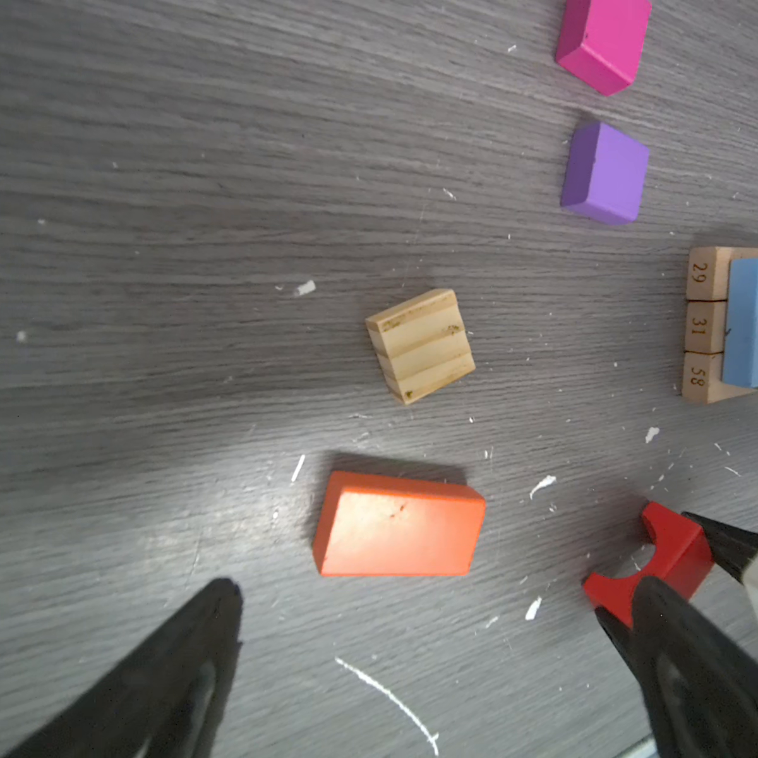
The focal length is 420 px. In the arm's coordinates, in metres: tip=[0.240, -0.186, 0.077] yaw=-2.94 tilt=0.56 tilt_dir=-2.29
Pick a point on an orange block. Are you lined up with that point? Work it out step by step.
Orange block: pixel (400, 525)
Where the gripper would land: (354, 503)
Gap right in the image: about 0.017 m
Gap up in the image: about -0.012 m
Image right, in the arm's axes = (cos(yaw), sin(yaw)) = (cos(-2.94), sin(-2.94)) = (-0.980, -0.200)
Image up, in the arm's axes = (-sin(yaw), cos(yaw)) = (0.200, -0.980)
Move = gap right * image right + gap up * image up = 0.017 * (-0.980, -0.200) + (-0.012) * (0.200, -0.980) = (-0.019, 0.008) m
Target = tip + move = (0.240, -0.186) + (-0.019, 0.008) = (0.221, -0.178) m
Distance to move = sqrt((-0.019)^2 + 0.008^2) = 0.021 m
Lined up (within 0.02 m)? 0.021 >= 0.02, so no
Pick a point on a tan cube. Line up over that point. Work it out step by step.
Tan cube: pixel (419, 345)
Where the gripper would land: (354, 503)
Gap right in the image: about 0.024 m
Gap up in the image: about 0.049 m
Image right, in the arm's axes = (cos(yaw), sin(yaw)) = (cos(-2.94), sin(-2.94)) = (-0.980, -0.200)
Image up, in the arm's axes = (-sin(yaw), cos(yaw)) = (0.200, -0.980)
Move = gap right * image right + gap up * image up = 0.024 * (-0.980, -0.200) + 0.049 * (0.200, -0.980) = (-0.014, -0.053) m
Target = tip + move = (0.240, -0.186) + (-0.014, -0.053) = (0.226, -0.239) m
Distance to move = sqrt((-0.014)^2 + (-0.053)^2) = 0.055 m
Lined up already (within 0.02 m)? 0.055 >= 0.02, so no
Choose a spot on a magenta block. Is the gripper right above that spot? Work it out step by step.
Magenta block: pixel (604, 43)
Where the gripper would land: (354, 503)
Gap right in the image: about 0.099 m
Gap up in the image: about 0.152 m
Image right, in the arm's axes = (cos(yaw), sin(yaw)) = (cos(-2.94), sin(-2.94)) = (-0.980, -0.200)
Image up, in the arm's axes = (-sin(yaw), cos(yaw)) = (0.200, -0.980)
Move = gap right * image right + gap up * image up = 0.099 * (-0.980, -0.200) + 0.152 * (0.200, -0.980) = (-0.067, -0.169) m
Target = tip + move = (0.240, -0.186) + (-0.067, -0.169) = (0.173, -0.355) m
Distance to move = sqrt((-0.067)^2 + (-0.169)^2) = 0.182 m
Lined up (within 0.02 m)? 0.182 >= 0.02, so no
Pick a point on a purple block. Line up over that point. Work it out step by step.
Purple block: pixel (604, 174)
Where the gripper would land: (354, 503)
Gap right in the image: about 0.104 m
Gap up in the image: about 0.108 m
Image right, in the arm's axes = (cos(yaw), sin(yaw)) = (cos(-2.94), sin(-2.94)) = (-0.980, -0.200)
Image up, in the arm's axes = (-sin(yaw), cos(yaw)) = (0.200, -0.980)
Move = gap right * image right + gap up * image up = 0.104 * (-0.980, -0.200) + 0.108 * (0.200, -0.980) = (-0.080, -0.127) m
Target = tip + move = (0.240, -0.186) + (-0.080, -0.127) = (0.160, -0.313) m
Distance to move = sqrt((-0.080)^2 + (-0.127)^2) = 0.150 m
Lined up already (within 0.02 m)? 0.150 >= 0.02, so no
